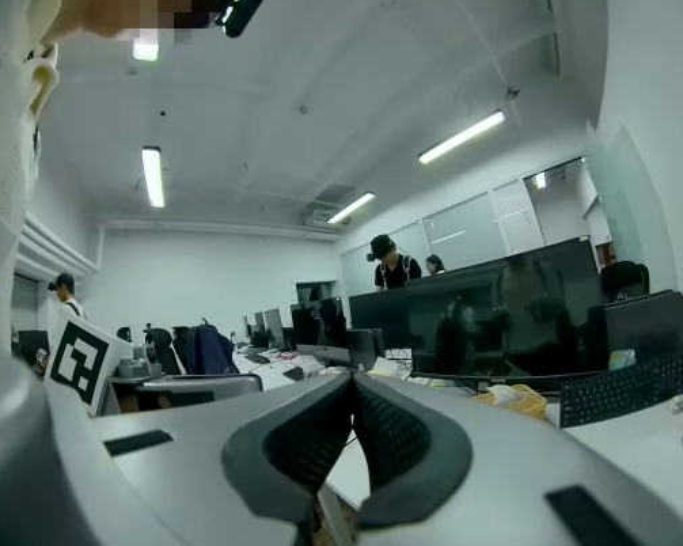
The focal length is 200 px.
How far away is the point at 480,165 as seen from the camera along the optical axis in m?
2.390

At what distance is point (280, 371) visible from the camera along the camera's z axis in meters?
1.350

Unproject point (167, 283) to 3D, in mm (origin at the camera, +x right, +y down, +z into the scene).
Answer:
(-3145, 186, 3111)

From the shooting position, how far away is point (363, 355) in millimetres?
1092

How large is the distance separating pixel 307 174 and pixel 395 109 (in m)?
1.872

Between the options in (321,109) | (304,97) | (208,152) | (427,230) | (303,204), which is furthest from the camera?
(303,204)

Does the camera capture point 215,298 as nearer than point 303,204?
Yes

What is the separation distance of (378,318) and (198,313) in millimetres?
3509

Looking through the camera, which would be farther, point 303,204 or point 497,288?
point 303,204

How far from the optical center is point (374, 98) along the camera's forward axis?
210.0 cm

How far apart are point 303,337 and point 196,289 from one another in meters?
3.118

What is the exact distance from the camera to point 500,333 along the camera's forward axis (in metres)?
0.478

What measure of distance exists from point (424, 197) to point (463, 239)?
3.259 ft

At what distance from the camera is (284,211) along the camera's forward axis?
4.443 meters

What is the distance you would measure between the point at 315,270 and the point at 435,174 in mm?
3229

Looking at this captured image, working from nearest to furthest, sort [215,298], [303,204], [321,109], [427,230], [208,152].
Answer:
1. [321,109]
2. [208,152]
3. [427,230]
4. [215,298]
5. [303,204]

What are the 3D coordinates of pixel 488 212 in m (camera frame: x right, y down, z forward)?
(2.059, -0.859, 2.414)

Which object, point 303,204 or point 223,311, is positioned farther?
point 303,204

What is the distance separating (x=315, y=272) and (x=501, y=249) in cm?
374.1

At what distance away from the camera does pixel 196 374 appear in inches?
27.85

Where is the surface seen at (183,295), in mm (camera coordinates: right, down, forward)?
(-2865, 406, 3236)

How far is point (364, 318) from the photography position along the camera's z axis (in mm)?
1425

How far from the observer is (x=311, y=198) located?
4.085 meters
